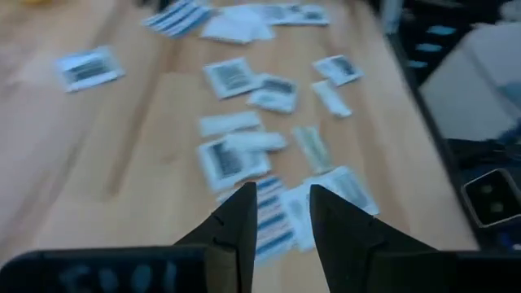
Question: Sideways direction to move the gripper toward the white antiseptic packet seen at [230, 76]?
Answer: left

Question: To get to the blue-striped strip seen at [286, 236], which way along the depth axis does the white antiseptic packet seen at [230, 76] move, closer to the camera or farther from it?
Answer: closer

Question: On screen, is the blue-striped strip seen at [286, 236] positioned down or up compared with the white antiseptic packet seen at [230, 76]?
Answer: down

